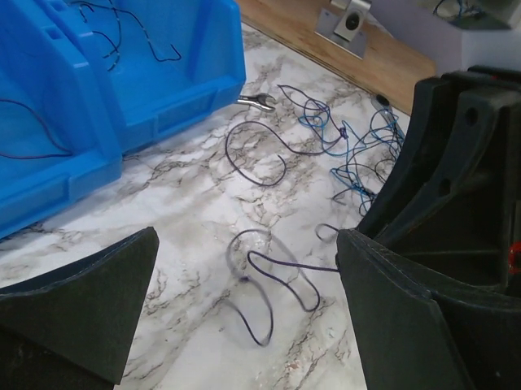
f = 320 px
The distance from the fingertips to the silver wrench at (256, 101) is 30.1cm.
